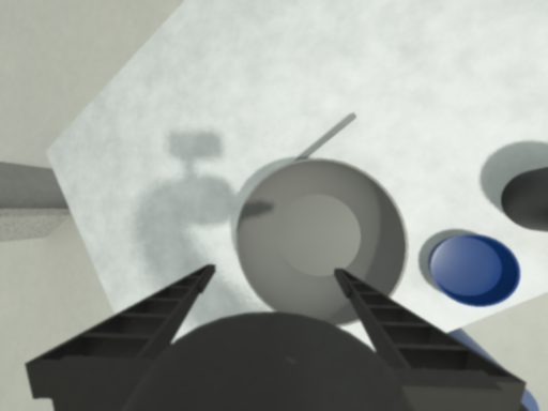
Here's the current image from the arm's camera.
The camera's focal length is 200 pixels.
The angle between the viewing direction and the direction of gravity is 16°.
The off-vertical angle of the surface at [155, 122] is 90°.
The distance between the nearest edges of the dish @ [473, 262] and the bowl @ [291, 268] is 66 mm.
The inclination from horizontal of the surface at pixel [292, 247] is 0°.
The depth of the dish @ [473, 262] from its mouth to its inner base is 21 mm.
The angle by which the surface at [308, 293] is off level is 54°.
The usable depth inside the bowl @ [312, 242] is 86 mm.
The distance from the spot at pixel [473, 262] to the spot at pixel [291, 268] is 291 mm.
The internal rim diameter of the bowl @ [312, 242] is 246 mm.
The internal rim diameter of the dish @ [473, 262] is 102 mm.
